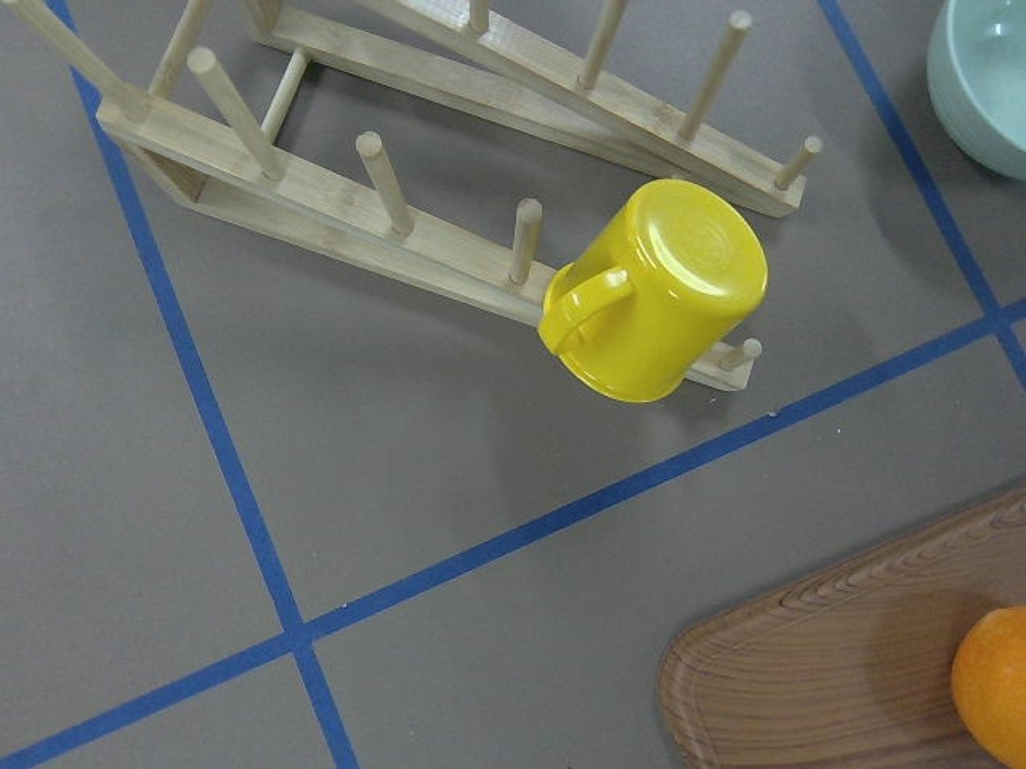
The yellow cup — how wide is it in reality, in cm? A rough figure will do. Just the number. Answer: 6
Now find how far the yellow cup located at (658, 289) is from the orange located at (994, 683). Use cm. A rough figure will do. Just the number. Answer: 23
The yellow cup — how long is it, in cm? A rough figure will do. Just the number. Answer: 9
